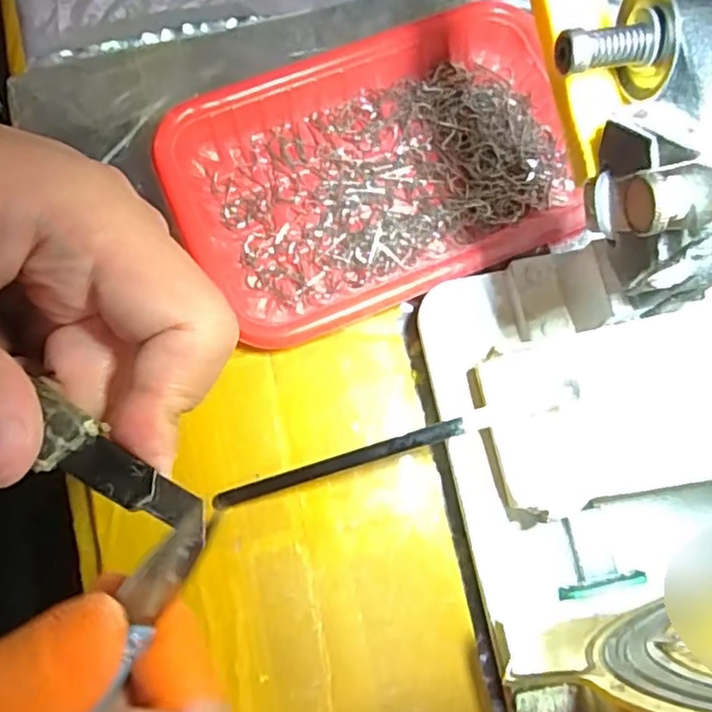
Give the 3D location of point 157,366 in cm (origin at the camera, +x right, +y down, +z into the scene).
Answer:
(-4.5, 0.2, 14.7)

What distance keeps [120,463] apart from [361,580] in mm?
110

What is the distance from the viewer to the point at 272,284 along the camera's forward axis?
0.25 meters

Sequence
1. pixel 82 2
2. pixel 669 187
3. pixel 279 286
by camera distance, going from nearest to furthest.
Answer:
pixel 669 187
pixel 279 286
pixel 82 2

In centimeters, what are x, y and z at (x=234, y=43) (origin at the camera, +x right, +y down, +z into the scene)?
(-5.3, -13.7, 28.1)

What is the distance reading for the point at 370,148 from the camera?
0.871 ft

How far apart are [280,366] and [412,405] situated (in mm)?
53

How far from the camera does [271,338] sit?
233mm

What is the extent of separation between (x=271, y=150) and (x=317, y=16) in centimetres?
7.3

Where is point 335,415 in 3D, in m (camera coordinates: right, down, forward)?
(-0.008, 0.022, 0.239)

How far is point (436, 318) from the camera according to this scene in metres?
0.24

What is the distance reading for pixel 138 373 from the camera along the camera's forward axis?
148 millimetres

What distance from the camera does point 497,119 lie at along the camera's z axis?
265mm

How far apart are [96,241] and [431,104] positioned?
171mm

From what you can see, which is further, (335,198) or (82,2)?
(82,2)

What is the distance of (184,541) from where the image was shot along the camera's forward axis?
144 millimetres

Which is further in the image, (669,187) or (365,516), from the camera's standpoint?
(365,516)

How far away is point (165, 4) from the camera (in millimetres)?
290

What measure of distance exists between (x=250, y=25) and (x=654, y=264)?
0.23 metres

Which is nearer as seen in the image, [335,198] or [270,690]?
[270,690]

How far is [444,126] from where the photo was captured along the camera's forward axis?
0.27 m

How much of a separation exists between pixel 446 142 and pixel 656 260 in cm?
15.1

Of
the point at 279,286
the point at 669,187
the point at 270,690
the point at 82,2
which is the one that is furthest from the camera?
the point at 82,2
